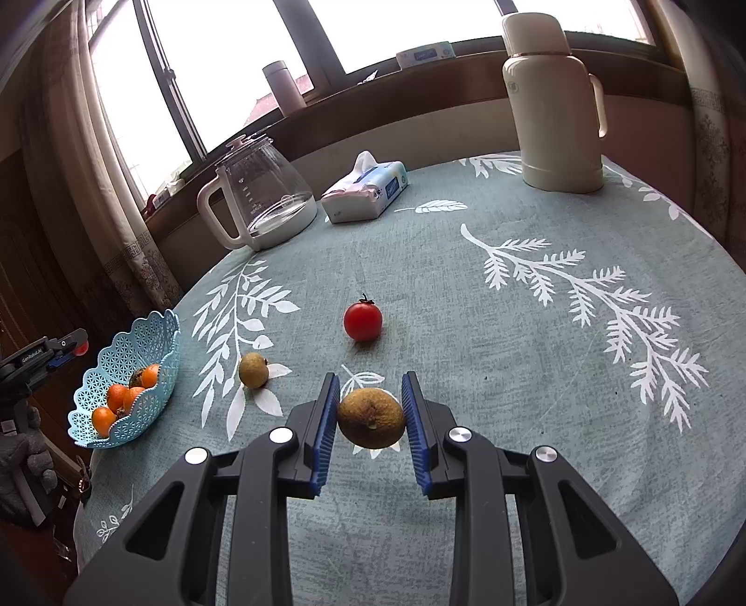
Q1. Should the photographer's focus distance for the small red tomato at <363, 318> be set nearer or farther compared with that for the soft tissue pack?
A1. nearer

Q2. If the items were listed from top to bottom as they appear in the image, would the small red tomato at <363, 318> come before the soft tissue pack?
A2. no

